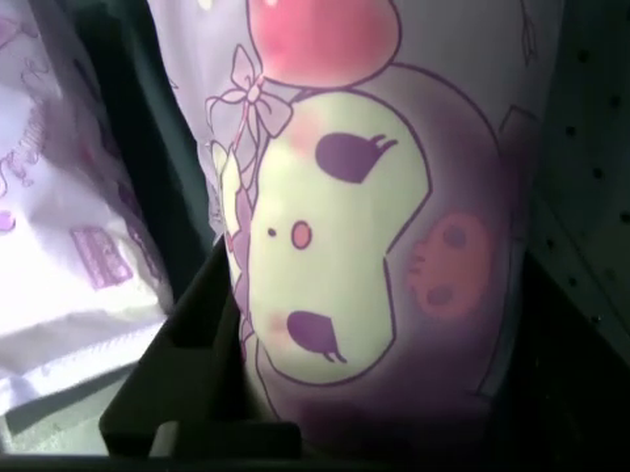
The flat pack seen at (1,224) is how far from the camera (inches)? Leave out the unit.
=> 4.8
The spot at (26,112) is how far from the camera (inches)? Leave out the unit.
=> 5.4
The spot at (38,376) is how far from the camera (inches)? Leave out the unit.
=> 5.7
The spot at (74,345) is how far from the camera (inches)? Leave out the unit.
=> 5.5
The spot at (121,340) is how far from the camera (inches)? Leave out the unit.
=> 5.9
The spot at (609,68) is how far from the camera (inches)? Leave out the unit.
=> 7.2
